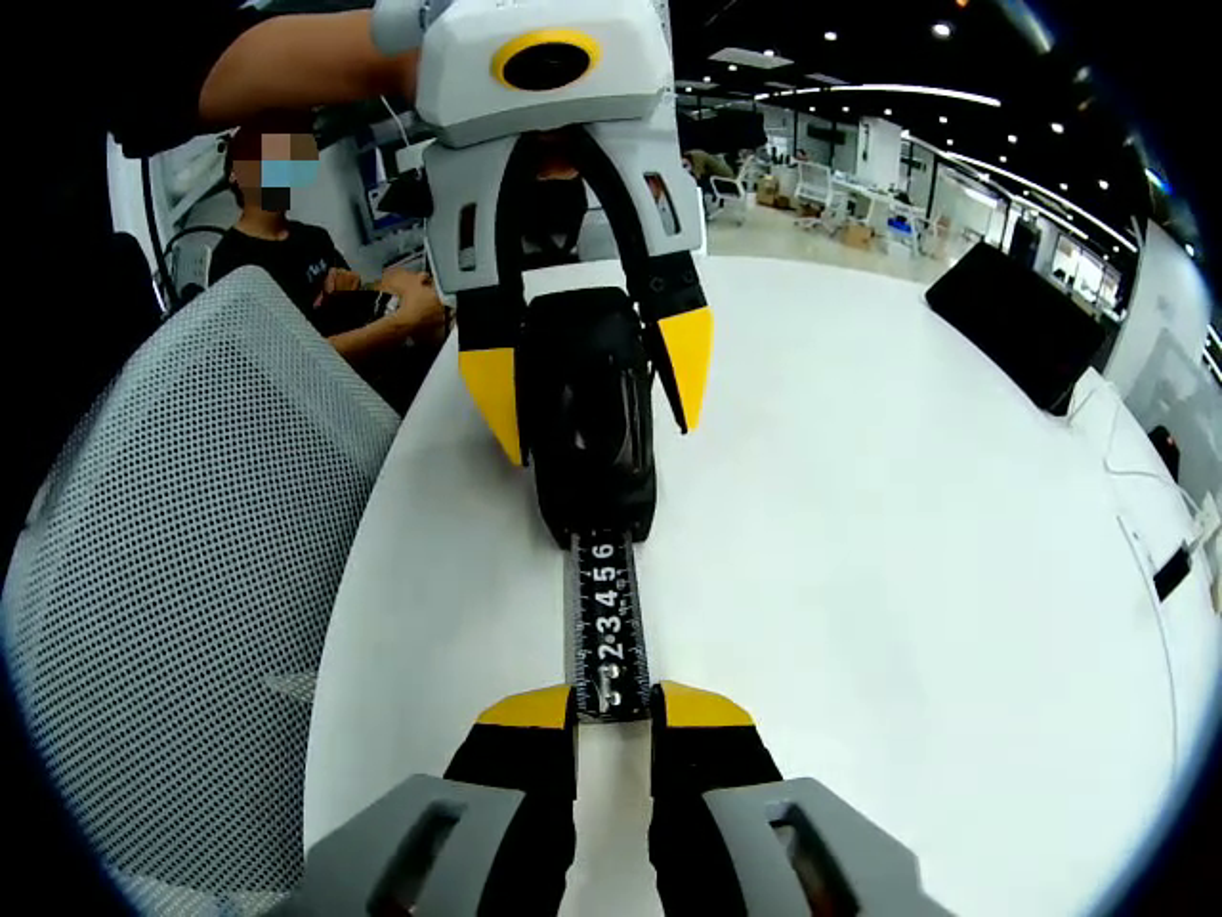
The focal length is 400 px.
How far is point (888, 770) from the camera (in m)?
0.093
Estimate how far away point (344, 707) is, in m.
0.119
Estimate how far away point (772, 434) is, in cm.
20.7
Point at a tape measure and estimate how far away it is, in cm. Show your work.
Position in the image: (608, 635)
Endpoints: (574, 630), (641, 623)
Size in the image = √((641 - 574)² + (630 - 623)²) = 67 px
Physical size ≈ 2.3 cm
Depth = focal length · physical size / size in the image = 400 · 2.3 / 67 = 13.7 cm
